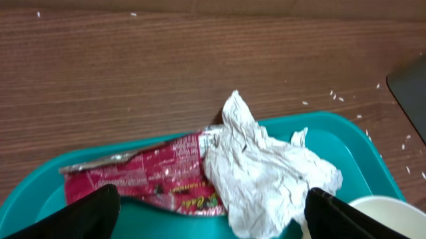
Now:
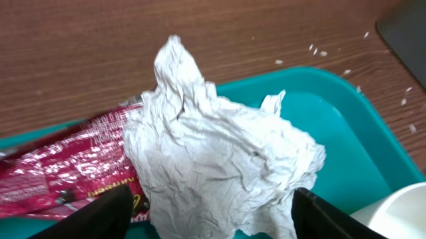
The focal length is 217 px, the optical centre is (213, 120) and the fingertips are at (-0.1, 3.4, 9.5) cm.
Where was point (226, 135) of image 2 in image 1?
[278, 164]
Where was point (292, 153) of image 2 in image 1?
[323, 176]
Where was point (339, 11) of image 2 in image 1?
[357, 63]
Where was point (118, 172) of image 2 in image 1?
[188, 178]
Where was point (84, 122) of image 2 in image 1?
[172, 140]
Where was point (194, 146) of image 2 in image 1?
[255, 172]
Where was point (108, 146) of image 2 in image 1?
[184, 158]
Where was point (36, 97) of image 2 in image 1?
[127, 112]
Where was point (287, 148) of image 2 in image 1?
[319, 173]
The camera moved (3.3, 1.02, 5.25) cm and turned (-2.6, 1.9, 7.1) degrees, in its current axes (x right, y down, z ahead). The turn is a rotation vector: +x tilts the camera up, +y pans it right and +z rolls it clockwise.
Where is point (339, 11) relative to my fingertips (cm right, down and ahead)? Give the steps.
Same point in image 1: (357, 63)
Lens distortion: small
Without the rotation = (357, 63) rotated by (2.6, -1.9, -7.1) degrees = (340, 37)
Shift in y = 37 - 11 = 26 px
Pixels from centre = 37 - 120 = -83 px
Depth = (focal length · move down - pixels from centre · move ahead) / shift = (217 · 1.02 - (-83) · 5.25) / 26 = (221.34 - (-435.75)) / 26 = 657.09 / 26 = 25.3 cm
Right of the camera ≈ 14.9 cm
Down from the camera ≈ -12.9 cm
Offset = (right, down, depth) - fingertips = (14.9, -12.9, 25.3) - (-0.1, 3.4, 9.5) = (15.0, -16.3, 15.8) cm
Would the fingertips close on that exact spot? no
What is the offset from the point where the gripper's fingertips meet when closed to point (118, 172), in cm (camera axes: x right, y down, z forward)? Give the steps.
Same point in image 1: (188, 178)
Lens distortion: small
Without the rotation = (188, 178) rotated by (2.6, -1.9, -7.1) degrees = (188, 171)
Shift in x = 188 - 118 = 70 px
Pixels from centre = 188 - 213 = -25 px
Depth = (focal length · move right - pixels from centre · move ahead) / shift = (217 · 3.3 - (-25) · 5.25) / 70 = (716.1 - (-131.25)) / 70 = 847.35 / 70 = 12.1 cm
Right of the camera = (x - centre x) · depth / focal length = (118 - 213) · 12.1 / 217 = -5.3 cm
Down from the camera = (y - centre y) · depth / focal length = (172 - 120) · 12.1 / 217 = 2.9 cm
Offset = (right, down, depth) - fingertips = (-5.3, 2.9, 12.1) - (-0.1, 3.4, 9.5) = (-5.2, -0.5, 2.6) cm
Would the fingertips close on that exact spot? no
